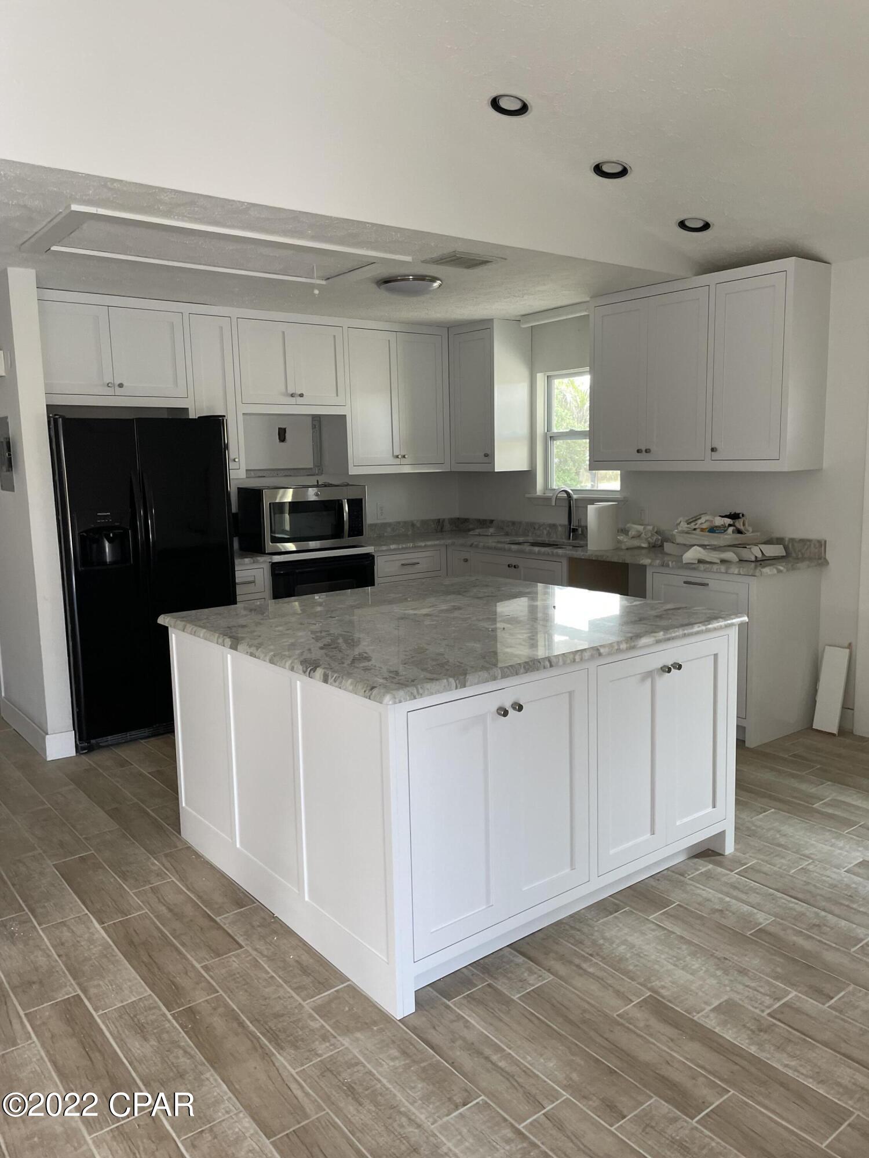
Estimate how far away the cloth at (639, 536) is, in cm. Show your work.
Endpoints: (617, 538), (661, 536)
Real size ≈ 27.5 cm
Apparent size = √((661 - 617)² + (538 - 536)²) = 44 px
Focal length ≈ 870 px
Distance = focal length · real size / apparent size = 870 · 27.5 / 44 = 543.8 cm
